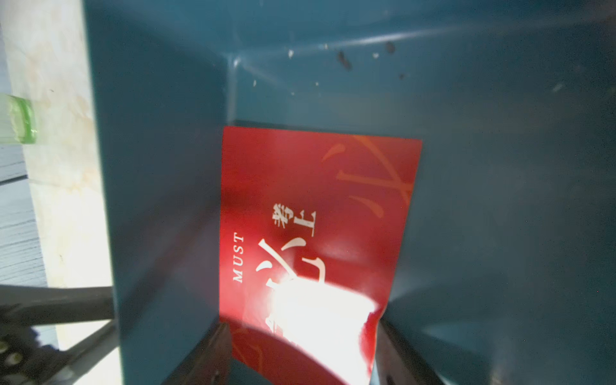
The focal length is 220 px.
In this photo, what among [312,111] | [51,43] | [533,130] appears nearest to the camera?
[533,130]

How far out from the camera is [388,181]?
0.08 m

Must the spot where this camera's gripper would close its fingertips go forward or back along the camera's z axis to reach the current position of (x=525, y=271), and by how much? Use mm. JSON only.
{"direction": "back", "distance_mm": 28}

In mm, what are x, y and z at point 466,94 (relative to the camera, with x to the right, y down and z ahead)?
(51, -31, 68)

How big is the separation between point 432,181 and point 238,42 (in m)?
0.09

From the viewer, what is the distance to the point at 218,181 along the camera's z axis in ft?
0.34

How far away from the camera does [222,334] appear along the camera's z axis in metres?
0.08

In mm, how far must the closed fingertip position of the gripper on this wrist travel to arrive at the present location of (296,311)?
10

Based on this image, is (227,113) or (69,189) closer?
(227,113)

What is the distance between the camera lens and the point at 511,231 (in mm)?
68

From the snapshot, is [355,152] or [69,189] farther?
[69,189]

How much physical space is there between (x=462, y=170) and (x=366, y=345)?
7.7 centimetres

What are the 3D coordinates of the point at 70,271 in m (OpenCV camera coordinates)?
(-0.351, 0.099, 0.323)

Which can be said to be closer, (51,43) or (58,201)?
(51,43)

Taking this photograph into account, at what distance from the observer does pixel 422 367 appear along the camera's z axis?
67 millimetres

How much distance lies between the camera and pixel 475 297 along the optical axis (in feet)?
0.24

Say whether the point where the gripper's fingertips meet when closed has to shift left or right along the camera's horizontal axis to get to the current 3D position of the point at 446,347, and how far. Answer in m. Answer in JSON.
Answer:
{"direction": "right", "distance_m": 0.053}

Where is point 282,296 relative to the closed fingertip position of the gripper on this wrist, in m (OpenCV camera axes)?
(-0.011, -0.007, 0.010)

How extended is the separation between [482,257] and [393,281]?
3.0 centimetres

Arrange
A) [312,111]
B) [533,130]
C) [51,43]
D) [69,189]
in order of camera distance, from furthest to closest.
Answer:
1. [69,189]
2. [51,43]
3. [312,111]
4. [533,130]

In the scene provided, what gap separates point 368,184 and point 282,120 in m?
0.04

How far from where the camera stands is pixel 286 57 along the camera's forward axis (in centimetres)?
8.7

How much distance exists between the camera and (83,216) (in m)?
0.27

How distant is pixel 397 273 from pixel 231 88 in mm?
102

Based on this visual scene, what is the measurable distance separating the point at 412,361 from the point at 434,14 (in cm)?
10.2

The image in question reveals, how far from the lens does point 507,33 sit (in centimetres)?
6.1

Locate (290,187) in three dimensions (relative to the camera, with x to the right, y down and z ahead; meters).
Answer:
(-0.006, -0.005, 0.094)
